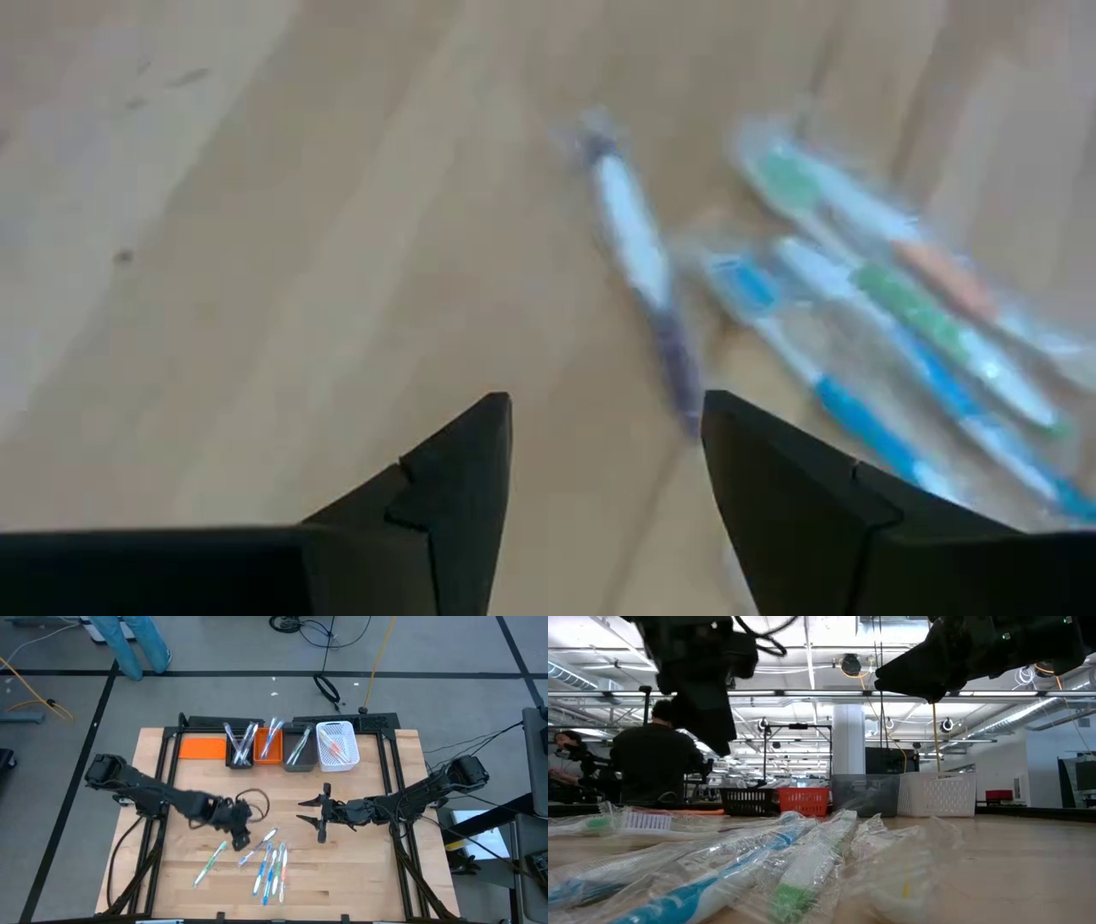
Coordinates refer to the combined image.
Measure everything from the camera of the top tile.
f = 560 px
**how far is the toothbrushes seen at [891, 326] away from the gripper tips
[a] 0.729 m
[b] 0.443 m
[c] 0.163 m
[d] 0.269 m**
c

